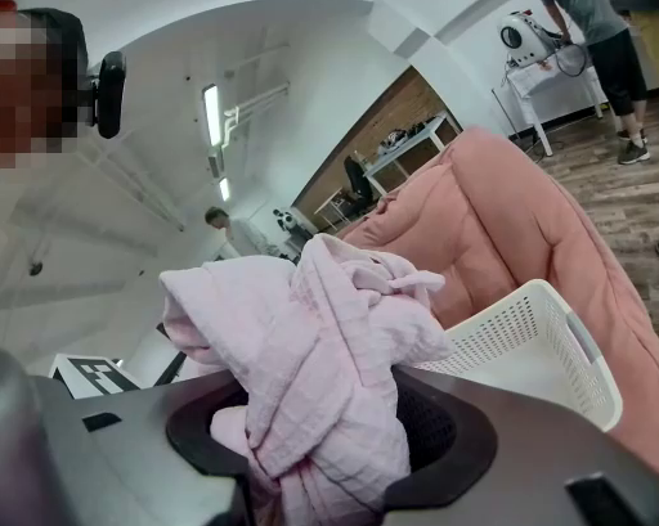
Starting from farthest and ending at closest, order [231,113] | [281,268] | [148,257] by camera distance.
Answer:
[148,257] → [231,113] → [281,268]

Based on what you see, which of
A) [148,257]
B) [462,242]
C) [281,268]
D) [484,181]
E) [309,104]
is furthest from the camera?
[148,257]

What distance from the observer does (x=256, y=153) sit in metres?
4.294

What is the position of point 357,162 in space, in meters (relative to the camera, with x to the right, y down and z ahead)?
(0.426, -1.545, 2.788)

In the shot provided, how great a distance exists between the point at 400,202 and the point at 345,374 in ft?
1.469

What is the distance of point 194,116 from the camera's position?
2.230 metres

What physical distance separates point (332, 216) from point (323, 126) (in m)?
1.854

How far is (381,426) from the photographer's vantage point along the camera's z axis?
59mm

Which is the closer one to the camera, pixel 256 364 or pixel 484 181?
pixel 256 364

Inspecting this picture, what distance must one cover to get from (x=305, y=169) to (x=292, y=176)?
0.567 m

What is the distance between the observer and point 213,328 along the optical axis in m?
0.065

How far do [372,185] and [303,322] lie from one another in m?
3.206

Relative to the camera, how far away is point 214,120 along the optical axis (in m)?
2.062

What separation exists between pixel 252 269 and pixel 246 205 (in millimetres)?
5719

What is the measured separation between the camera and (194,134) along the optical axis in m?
2.558

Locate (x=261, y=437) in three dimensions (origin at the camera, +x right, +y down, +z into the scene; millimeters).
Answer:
(-25, 65, 54)

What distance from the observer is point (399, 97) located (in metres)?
2.020

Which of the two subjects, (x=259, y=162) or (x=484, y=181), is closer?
(x=484, y=181)

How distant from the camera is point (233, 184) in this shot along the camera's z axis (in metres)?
4.641

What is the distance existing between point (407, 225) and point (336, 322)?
1.350ft

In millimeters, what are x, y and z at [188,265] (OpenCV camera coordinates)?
(-3893, 51, 4663)

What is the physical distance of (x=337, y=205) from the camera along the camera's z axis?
3.871 meters

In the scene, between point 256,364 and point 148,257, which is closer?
point 256,364
